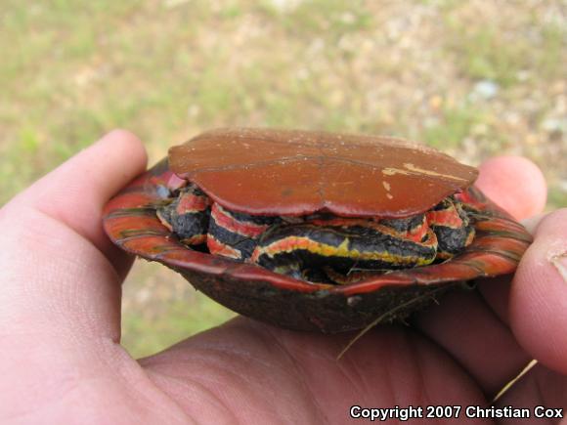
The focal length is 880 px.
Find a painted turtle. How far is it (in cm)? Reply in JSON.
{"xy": [315, 226], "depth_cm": 19.1}
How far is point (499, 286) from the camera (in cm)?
25.1
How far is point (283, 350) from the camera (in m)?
0.25
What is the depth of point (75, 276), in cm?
22.0
